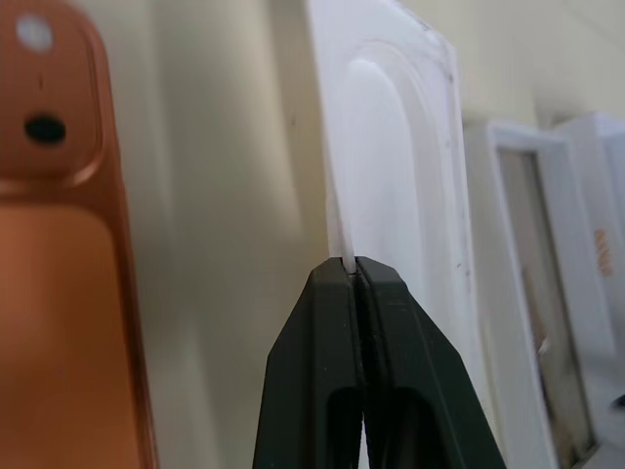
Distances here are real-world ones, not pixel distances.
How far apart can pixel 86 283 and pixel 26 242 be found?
0.049 feet

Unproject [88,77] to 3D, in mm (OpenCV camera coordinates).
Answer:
(-55, -39, 93)

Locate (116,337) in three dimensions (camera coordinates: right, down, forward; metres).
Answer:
(-0.045, 0.024, 0.088)

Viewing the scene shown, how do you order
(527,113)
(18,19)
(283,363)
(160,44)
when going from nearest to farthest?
1. (283,363)
2. (18,19)
3. (160,44)
4. (527,113)

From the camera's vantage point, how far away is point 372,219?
134 mm

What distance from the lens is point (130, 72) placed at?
0.10m

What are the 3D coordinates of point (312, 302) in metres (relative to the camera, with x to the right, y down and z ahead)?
(0.000, 0.013, 0.073)

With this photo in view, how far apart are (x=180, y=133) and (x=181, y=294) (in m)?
0.05

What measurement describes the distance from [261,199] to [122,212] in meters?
0.04

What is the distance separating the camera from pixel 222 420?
0.11 metres

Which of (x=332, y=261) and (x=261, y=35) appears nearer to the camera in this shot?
(x=332, y=261)

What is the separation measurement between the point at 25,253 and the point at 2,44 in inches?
1.80

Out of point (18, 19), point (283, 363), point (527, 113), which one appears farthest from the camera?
point (527, 113)

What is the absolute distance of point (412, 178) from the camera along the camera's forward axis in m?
0.15

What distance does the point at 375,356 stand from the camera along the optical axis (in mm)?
65

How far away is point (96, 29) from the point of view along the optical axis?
0.10m

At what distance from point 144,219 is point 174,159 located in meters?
0.02

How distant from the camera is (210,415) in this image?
105 millimetres

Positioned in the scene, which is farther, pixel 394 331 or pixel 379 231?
pixel 379 231

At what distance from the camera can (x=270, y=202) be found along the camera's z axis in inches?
4.95

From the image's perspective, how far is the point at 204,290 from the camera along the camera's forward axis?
10.9cm

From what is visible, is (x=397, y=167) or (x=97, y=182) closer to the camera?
(x=97, y=182)

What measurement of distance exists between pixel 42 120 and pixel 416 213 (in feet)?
0.40
